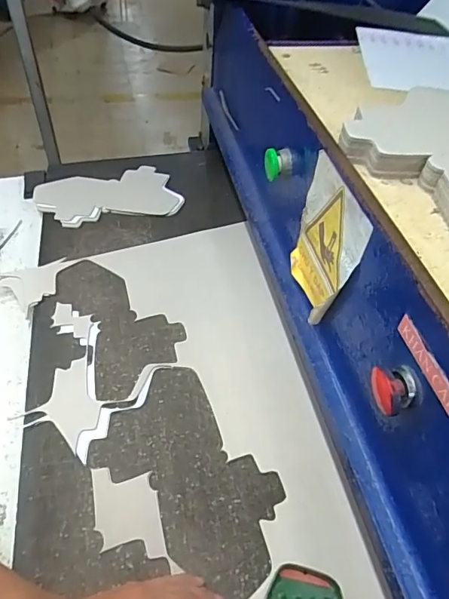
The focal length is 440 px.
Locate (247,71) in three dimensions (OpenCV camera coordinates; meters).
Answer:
(0.039, -0.391, 0.757)

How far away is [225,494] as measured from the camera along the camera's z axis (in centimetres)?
53.6

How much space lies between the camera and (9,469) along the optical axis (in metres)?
0.581

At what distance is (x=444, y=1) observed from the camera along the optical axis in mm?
853

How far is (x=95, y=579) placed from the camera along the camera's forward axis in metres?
0.478

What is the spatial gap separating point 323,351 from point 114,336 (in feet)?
1.116

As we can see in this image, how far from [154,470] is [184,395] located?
11.0 centimetres

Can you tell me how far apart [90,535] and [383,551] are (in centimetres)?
31.9

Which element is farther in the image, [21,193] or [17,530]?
[21,193]

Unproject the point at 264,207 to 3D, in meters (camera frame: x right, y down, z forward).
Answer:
(0.062, -0.141, 0.673)

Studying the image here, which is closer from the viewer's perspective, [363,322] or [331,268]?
[363,322]

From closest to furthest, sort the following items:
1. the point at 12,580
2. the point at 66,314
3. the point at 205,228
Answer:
the point at 12,580
the point at 66,314
the point at 205,228

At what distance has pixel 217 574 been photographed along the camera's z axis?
0.482 metres

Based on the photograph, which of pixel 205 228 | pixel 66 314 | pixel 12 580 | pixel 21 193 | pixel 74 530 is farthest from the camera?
pixel 21 193

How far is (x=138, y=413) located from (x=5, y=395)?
21.4cm

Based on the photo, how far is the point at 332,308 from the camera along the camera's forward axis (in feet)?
1.602

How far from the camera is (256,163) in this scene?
689 mm

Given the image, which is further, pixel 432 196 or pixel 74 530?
pixel 74 530

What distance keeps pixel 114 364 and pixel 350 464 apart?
1.206 ft

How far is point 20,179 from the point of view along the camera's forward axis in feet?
3.437

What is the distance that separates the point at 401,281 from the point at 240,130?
52.6cm

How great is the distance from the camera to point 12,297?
30.36 inches

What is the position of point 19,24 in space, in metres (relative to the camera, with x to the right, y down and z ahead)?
(-0.473, -0.633, 1.017)
